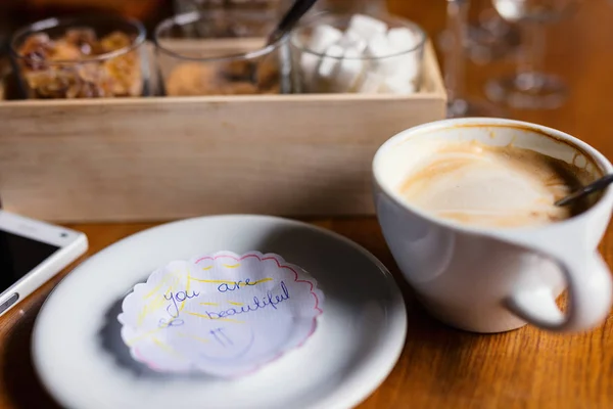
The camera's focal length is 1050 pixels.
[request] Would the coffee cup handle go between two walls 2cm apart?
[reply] no
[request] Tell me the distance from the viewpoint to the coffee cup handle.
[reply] about 39.9cm
